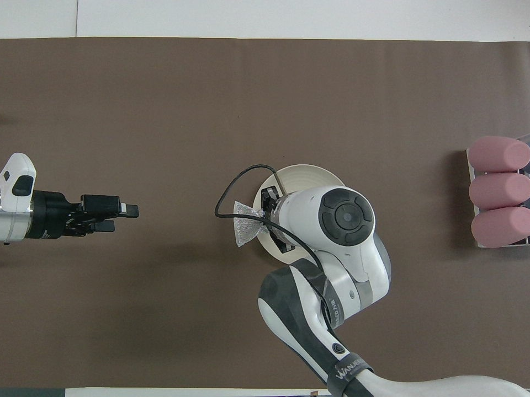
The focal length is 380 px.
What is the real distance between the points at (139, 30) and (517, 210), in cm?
88.5
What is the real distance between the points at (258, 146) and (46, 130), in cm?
49.4
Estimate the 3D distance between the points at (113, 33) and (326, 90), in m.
0.523
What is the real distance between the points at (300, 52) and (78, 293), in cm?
74.7
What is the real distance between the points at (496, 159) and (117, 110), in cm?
80.6
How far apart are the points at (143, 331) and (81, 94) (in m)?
0.559
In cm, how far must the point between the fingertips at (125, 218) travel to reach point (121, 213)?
5.9
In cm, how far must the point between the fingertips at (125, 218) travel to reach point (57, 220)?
13.3
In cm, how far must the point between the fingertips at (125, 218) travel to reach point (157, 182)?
19.4
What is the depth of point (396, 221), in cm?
85.2
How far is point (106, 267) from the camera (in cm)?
84.2
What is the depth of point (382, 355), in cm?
81.5
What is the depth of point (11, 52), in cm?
89.3
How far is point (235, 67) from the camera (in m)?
0.894
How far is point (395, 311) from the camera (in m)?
0.829
